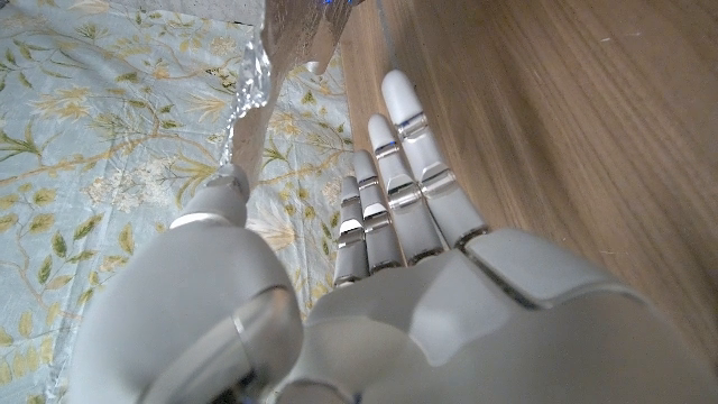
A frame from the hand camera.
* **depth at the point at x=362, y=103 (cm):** 67.6
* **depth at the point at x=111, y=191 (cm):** 45.6
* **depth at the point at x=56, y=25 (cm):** 62.8
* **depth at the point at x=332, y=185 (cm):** 65.2
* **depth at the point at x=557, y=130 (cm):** 23.4
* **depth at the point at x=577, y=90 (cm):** 22.0
